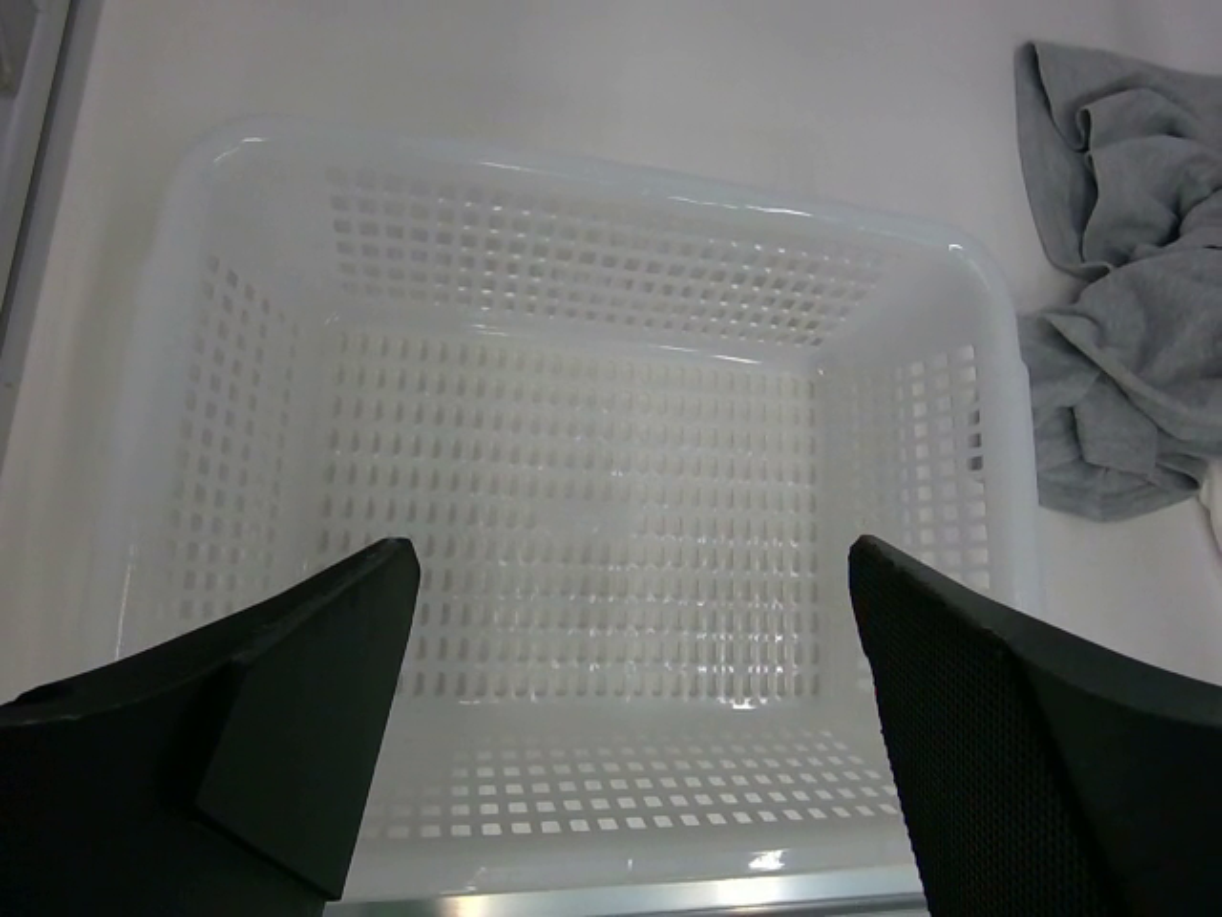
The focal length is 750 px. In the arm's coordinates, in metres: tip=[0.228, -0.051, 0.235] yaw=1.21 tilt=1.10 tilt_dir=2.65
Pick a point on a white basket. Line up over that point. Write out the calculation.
White basket: pixel (571, 182)
Spot straight below the gripper: (514, 594)
Offset right in the image ≈ 0.007 m
Offset up in the image ≈ 0.155 m
Image right, in the arm's axes = (cos(yaw), sin(yaw)) = (cos(1.21), sin(1.21)) = (0.353, 0.936)
Image up, in the arm's axes = (-sin(yaw), cos(yaw)) = (-0.936, 0.353)
Move = offset right × image right + offset up × image up = 0.007 × (0.353, 0.936) + 0.155 × (-0.936, 0.353) = (-0.143, 0.061) m
Target = tip + move = (0.228, -0.051) + (-0.143, 0.061) = (0.085, 0.010) m
Distance to move = √((-0.143)² + 0.061²) = 0.155 m
Lined up already (within 0.02 m)? 0.155 ≥ 0.02, so no
